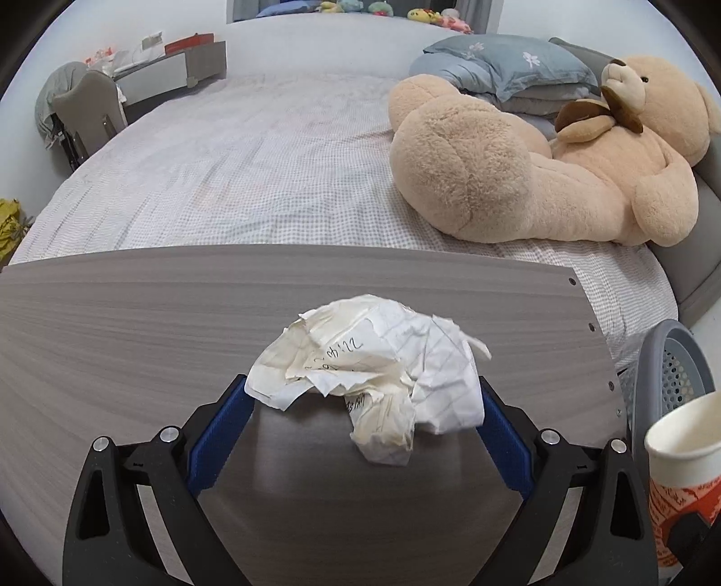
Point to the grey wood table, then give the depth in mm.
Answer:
(135,338), 126 mm

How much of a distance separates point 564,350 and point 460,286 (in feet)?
0.293

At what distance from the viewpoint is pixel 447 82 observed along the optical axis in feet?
1.380

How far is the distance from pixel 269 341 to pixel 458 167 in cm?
22.5

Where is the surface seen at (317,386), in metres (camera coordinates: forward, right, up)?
(0.095, -0.016, -0.030)

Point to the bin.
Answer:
(667, 361)

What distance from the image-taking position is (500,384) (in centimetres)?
13.5

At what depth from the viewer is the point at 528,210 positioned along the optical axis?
28.5 centimetres

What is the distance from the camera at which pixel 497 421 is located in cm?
8.2

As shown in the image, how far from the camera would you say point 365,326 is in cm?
10.2

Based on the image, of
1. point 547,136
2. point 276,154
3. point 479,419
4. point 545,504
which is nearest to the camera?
point 545,504

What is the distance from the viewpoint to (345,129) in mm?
556

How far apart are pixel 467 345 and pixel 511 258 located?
31.7 cm

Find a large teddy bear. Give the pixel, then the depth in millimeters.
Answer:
[541,162], 310 millimeters

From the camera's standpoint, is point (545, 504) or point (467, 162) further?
point (467, 162)

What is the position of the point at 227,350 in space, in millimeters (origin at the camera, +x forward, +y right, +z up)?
(132, -70, -25)

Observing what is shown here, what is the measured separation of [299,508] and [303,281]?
4.81 inches

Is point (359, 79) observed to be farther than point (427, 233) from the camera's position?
Yes

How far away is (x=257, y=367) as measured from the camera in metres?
0.104

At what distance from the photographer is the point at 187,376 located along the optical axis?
12.0cm

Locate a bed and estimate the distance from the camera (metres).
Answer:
[248, 171], 0.407 metres
